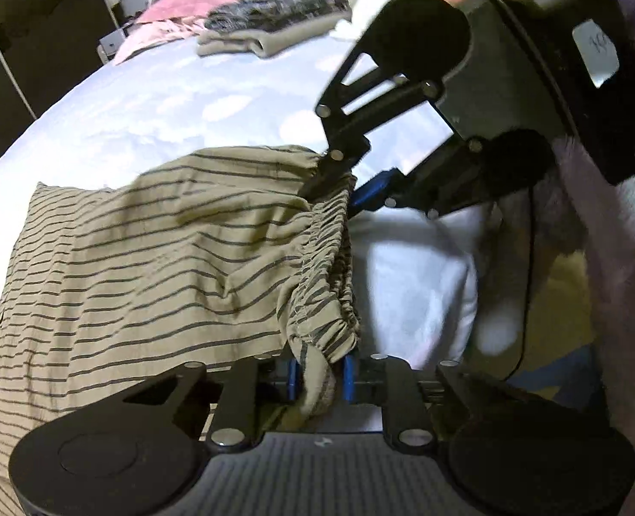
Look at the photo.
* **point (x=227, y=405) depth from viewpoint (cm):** 7.2
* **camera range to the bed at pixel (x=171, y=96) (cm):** 42.3
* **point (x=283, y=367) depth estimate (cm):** 10.4
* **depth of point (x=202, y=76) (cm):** 45.6
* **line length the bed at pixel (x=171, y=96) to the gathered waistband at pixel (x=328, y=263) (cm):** 44.5
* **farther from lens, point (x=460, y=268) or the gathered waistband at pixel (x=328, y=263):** point (x=460, y=268)
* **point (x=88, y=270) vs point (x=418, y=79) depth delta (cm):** 8.0
